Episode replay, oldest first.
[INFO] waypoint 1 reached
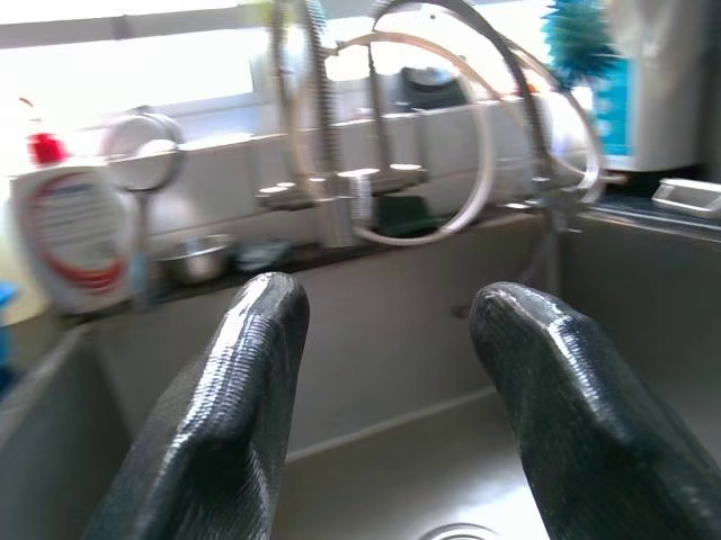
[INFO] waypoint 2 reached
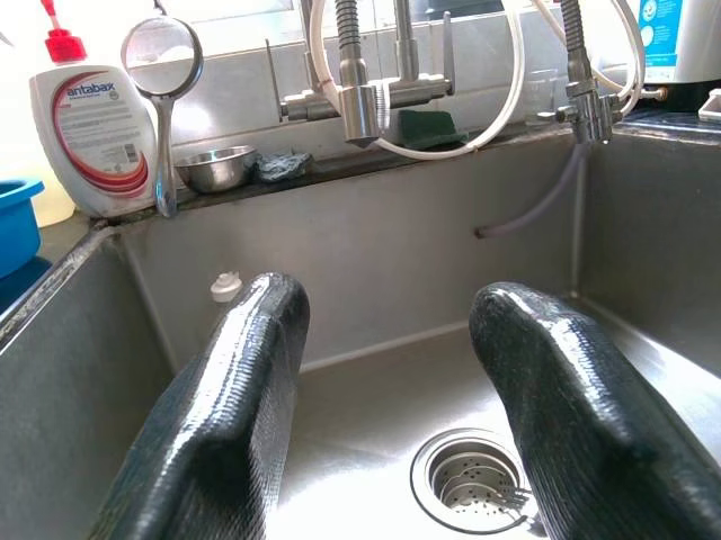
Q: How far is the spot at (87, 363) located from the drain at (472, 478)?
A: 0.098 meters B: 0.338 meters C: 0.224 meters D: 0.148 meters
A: B: 0.338 meters
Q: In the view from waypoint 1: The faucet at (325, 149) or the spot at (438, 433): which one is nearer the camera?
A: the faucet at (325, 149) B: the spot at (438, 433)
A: A: the faucet at (325, 149)
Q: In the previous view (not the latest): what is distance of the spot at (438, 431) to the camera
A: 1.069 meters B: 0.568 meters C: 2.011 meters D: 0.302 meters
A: B: 0.568 meters
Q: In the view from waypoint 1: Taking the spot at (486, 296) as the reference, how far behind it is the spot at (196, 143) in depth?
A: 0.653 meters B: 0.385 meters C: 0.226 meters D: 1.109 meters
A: B: 0.385 meters
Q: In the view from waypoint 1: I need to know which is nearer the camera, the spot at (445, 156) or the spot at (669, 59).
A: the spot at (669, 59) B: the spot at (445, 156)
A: A: the spot at (669, 59)
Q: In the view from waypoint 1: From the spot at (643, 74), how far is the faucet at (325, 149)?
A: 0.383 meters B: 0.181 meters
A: A: 0.383 meters
